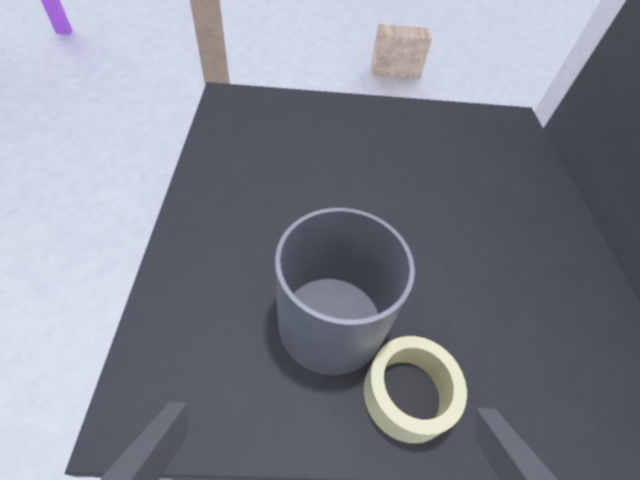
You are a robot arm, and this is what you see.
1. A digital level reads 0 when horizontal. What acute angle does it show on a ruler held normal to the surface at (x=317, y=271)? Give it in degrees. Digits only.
1
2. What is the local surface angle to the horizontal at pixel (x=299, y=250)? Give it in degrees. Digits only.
90
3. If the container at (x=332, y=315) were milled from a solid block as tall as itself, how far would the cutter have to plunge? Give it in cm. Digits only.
14.1
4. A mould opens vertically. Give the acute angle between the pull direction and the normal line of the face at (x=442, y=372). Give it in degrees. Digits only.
90
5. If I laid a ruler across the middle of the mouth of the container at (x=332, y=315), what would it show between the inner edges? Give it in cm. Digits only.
12.9
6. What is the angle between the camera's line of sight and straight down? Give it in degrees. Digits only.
38
